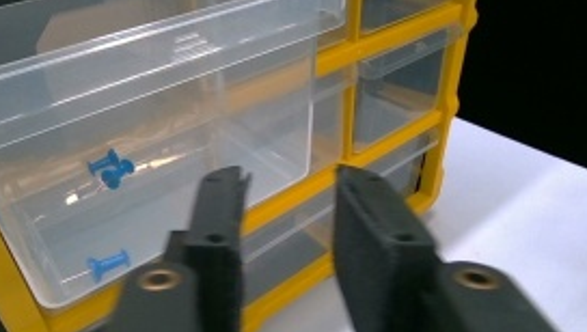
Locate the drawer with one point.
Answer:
(126,123)

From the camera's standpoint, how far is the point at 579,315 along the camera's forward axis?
39.7 centimetres

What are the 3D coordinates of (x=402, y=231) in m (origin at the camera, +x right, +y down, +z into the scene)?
(0.018, 0.011, 0.081)

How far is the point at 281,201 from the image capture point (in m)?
0.34

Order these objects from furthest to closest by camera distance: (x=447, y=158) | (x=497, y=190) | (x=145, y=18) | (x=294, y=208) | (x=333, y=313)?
1. (x=447, y=158)
2. (x=497, y=190)
3. (x=333, y=313)
4. (x=294, y=208)
5. (x=145, y=18)

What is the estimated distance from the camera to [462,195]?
52.5 centimetres

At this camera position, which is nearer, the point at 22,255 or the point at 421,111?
the point at 22,255

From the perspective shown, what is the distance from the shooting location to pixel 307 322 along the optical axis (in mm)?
386

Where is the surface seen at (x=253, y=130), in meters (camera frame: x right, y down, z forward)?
(-0.015, -0.013, 0.169)

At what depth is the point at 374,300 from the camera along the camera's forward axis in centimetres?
8.3

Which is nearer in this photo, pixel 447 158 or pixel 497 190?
pixel 497 190

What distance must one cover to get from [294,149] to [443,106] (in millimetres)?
289

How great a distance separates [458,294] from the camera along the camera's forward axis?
0.07 metres

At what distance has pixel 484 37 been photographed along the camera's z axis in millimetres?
1142

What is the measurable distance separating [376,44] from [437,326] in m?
0.28

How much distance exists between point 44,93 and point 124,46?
0.071 feet

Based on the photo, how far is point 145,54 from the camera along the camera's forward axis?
0.11 m

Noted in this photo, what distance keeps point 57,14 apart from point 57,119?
81mm
